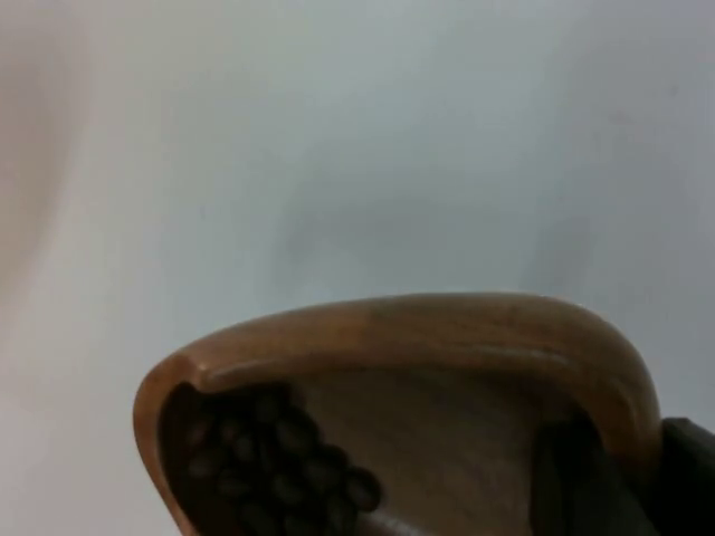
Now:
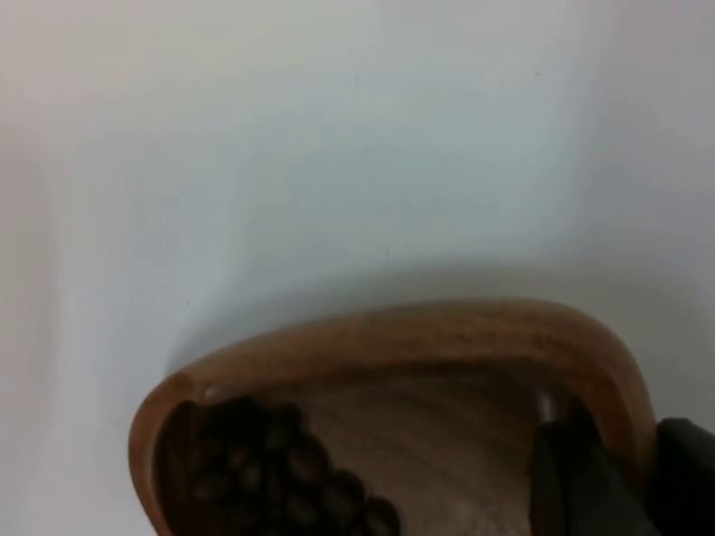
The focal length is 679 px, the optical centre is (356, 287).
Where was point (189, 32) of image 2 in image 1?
[362, 124]
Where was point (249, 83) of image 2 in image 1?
[393, 161]
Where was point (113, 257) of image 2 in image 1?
[285, 247]
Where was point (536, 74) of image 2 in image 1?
[563, 191]
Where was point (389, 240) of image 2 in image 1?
[459, 269]
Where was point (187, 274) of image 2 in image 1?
[330, 266]
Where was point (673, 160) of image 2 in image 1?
[631, 254]
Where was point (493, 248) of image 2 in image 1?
[520, 285]
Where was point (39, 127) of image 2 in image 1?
[254, 160]
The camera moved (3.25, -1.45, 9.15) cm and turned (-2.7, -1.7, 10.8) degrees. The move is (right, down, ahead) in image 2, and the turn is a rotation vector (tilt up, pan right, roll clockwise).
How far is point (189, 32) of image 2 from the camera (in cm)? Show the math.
In image 1: (362, 124)
Lens distortion: small
Corrected for the turn = (362, 124) rotated by (2.7, 1.7, -10.8) degrees = (348, 90)
Disparity in x = 348 - 189 = 159 px
Pixels from centre = 348 - 356 = -8 px
Depth = (focal length * move right - pixels from centre * move ahead) / disparity = (679 * 3.25 - (-8) * 9.15) / 159 = (2206.75 - (-73.2)) / 159 = 2279.95 / 159 = 14.3 cm
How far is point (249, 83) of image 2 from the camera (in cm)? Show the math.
In image 1: (393, 161)
Lens distortion: small
Corrected for the turn = (393, 161) rotated by (2.7, 1.7, -10.8) degrees = (386, 121)
Disparity in x = 386 - 249 = 137 px
Pixels from centre = 386 - 356 = 30 px
Depth = (focal length * move right - pixels from centre * move ahead) / disparity = (679 * 3.25 - 30 * 9.15) / 137 = (2206.75 - 274.5) / 137 = 1932.25 / 137 = 14.1 cm
